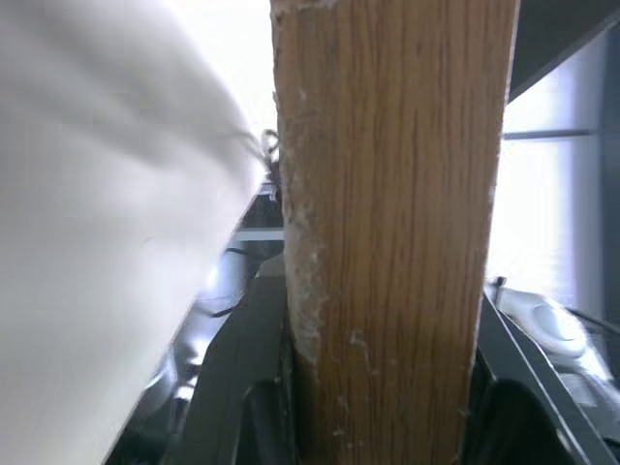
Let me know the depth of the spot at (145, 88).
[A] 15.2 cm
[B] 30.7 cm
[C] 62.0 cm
[A] 15.2 cm
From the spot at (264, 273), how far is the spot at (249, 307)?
0.9 cm
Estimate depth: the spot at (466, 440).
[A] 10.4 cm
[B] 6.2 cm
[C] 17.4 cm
[B] 6.2 cm
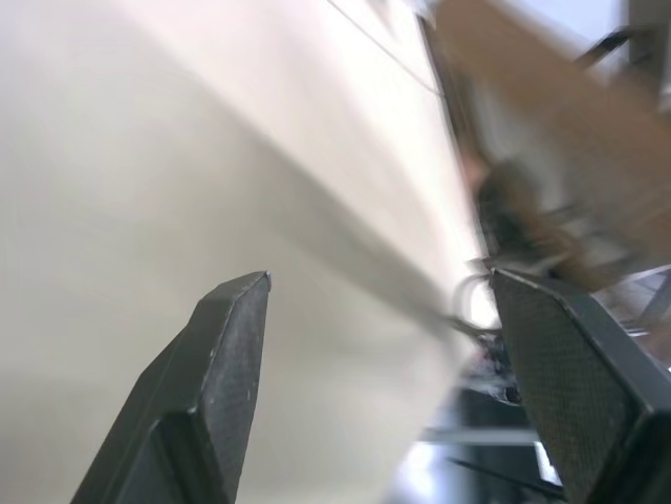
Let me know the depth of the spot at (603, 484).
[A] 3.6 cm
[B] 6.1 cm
[B] 6.1 cm
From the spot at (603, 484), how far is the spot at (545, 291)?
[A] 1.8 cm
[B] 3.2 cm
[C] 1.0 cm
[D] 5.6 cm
[B] 3.2 cm
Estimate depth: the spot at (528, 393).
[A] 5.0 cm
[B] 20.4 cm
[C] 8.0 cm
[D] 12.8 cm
[C] 8.0 cm
